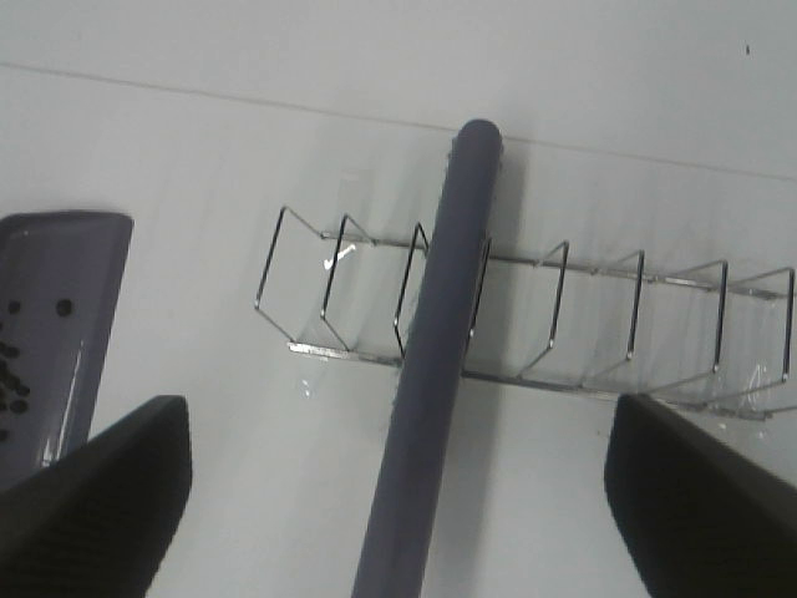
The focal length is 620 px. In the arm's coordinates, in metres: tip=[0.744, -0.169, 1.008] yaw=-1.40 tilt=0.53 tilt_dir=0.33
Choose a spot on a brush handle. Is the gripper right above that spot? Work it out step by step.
Brush handle: pixel (437, 375)
Going straight down, the gripper lands at: (424, 401)
Gap right in the image: about 0.007 m
Gap up in the image: about 0.013 m
Image right, in the arm's axes = (cos(yaw), sin(yaw)) = (cos(-1.40), sin(-1.40)) = (0.170, -0.985)
Image up, in the arm's axes = (-sin(yaw), cos(yaw)) = (0.985, 0.170)
Move = gap right * image right + gap up * image up = 0.007 * (0.170, -0.985) + 0.013 * (0.985, 0.170) = (0.014, -0.005) m
New position = tip + move = (0.744, -0.169) + (0.014, -0.005) = (0.758, -0.174) m
Distance to move = sqrt(0.014^2 + (-0.005)^2) = 0.015 m
Lined up (within 0.02 m)? 0.015 < 0.02, so yes
